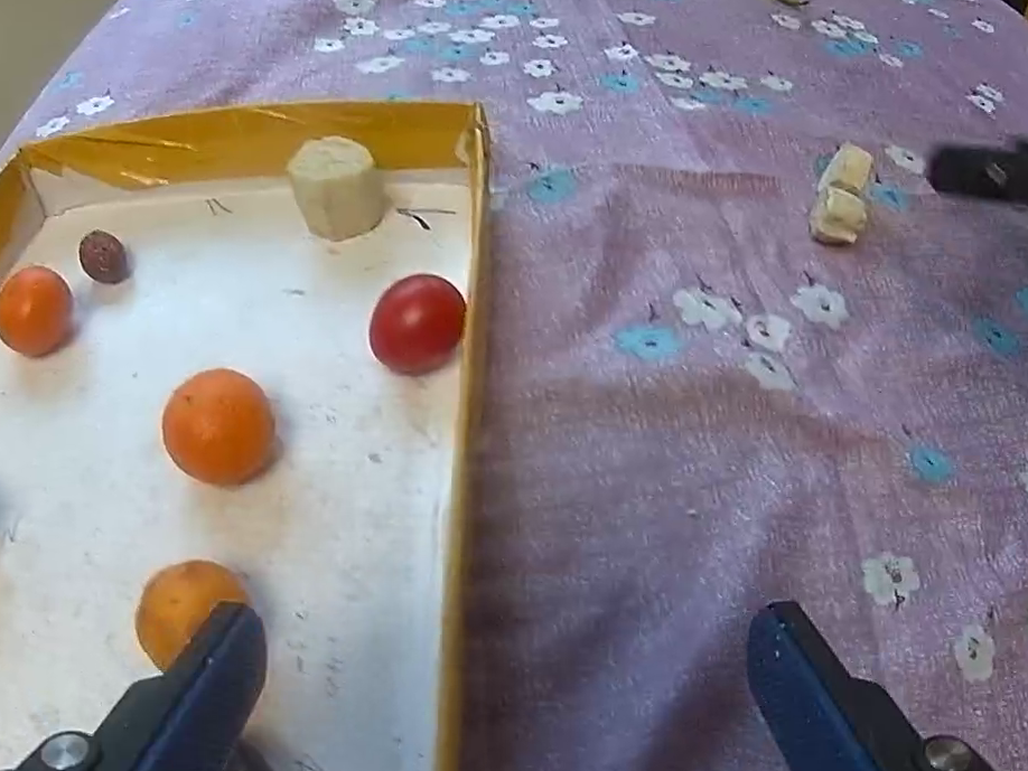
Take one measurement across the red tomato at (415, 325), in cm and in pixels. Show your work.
Physical size ≈ 3.2 cm
Edge pixels: (388, 366), (446, 280)
Apparent size = sqrt((446 - 388)^2 + (366 - 280)^2) = 104 px
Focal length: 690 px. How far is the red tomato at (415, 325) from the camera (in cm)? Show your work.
Depth = focal length * physical size / apparent size = 690 * 3.2 / 104 = 21.2 cm
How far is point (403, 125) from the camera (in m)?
0.259
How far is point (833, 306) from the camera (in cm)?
23.9
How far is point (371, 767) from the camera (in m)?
0.156
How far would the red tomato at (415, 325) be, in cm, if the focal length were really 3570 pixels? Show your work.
Depth = focal length * physical size / apparent size = 3570 * 3.2 / 104 = 109.8 cm
